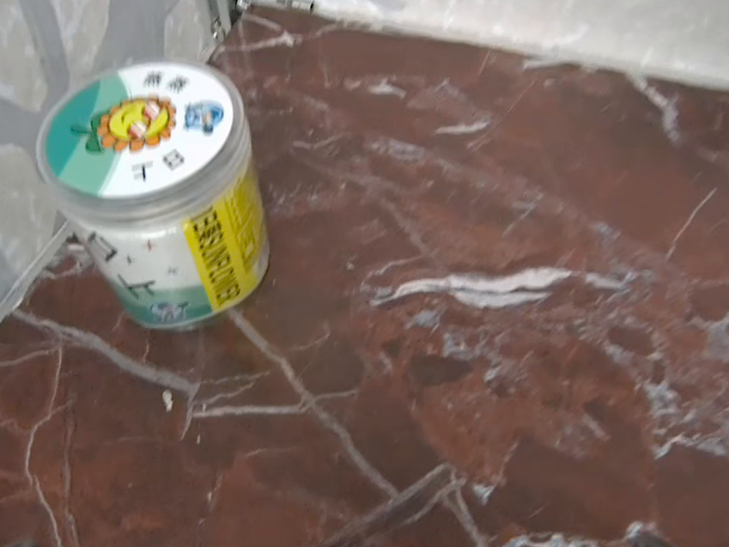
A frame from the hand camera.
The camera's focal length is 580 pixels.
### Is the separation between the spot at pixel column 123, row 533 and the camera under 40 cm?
Yep

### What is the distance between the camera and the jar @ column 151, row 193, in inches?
~8.2 in

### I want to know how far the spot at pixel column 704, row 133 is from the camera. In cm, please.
~35.1 cm

